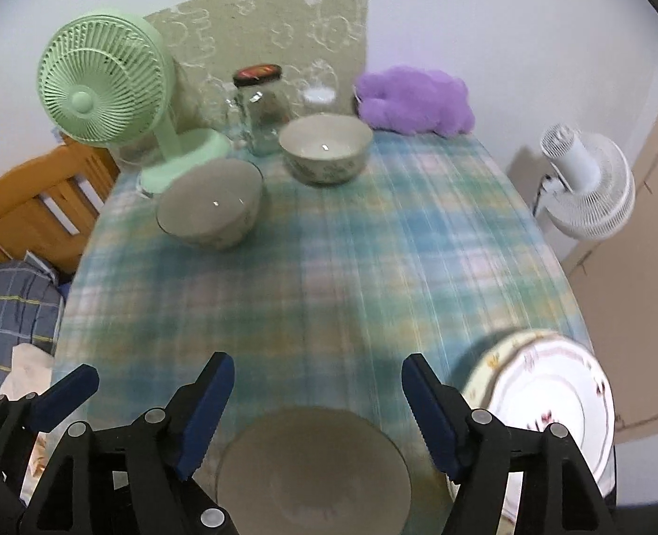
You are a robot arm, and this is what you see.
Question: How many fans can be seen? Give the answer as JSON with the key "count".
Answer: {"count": 2}

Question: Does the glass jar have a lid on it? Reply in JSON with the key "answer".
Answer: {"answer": "yes"}

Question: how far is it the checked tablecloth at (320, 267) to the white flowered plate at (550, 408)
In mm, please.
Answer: 290mm

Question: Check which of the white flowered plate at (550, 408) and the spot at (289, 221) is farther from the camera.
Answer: The spot at (289, 221)

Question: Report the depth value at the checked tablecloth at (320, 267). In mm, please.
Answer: 319mm

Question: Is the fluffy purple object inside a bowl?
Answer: No, it's on the table.

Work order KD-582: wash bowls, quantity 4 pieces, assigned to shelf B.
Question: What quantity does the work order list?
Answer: 4 pieces

